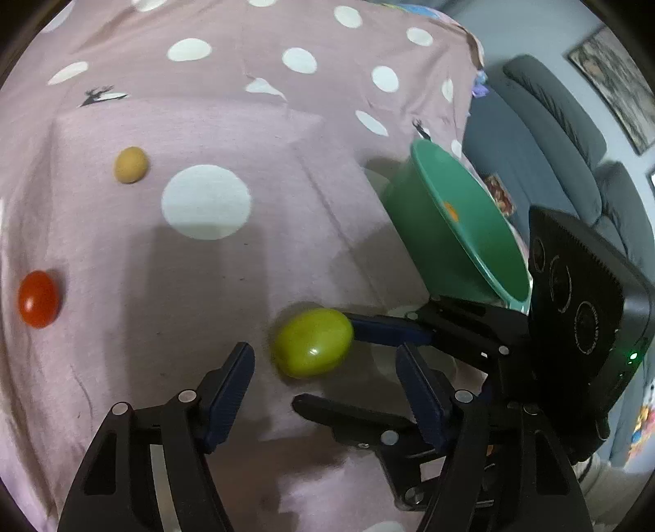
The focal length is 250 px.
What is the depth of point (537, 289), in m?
0.096
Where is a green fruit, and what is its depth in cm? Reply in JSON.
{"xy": [312, 344], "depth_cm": 12.2}
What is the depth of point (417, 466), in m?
0.073
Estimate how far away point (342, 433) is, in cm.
9.4
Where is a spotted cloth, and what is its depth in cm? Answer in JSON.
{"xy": [260, 109], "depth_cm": 19.2}
